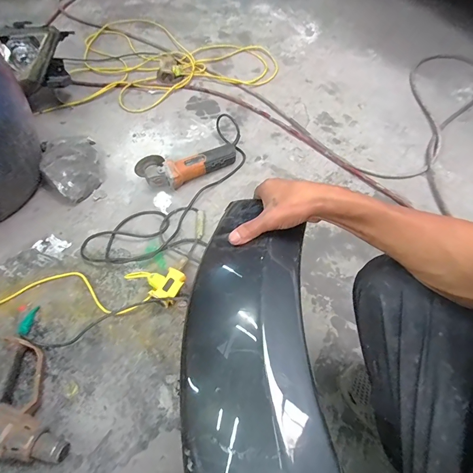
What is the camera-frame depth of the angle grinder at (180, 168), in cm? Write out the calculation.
Opposite edges: (135, 173), (235, 158)
Real size across the line of sight ≈ 30.6 cm
Size in pixels = √((235 - 135)² + (173 - 158)²) = 101 px
Focal length ≈ 310 px
Depth = focal length · real size / size in pixels = 310 · 30.6 / 101 = 93.9 cm
